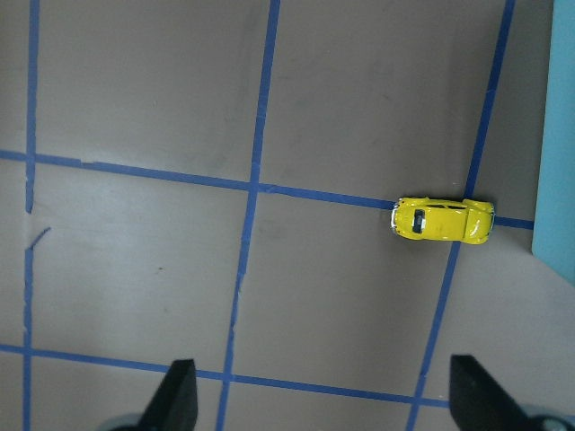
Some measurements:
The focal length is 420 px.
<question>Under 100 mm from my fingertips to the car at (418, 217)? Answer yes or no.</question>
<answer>no</answer>
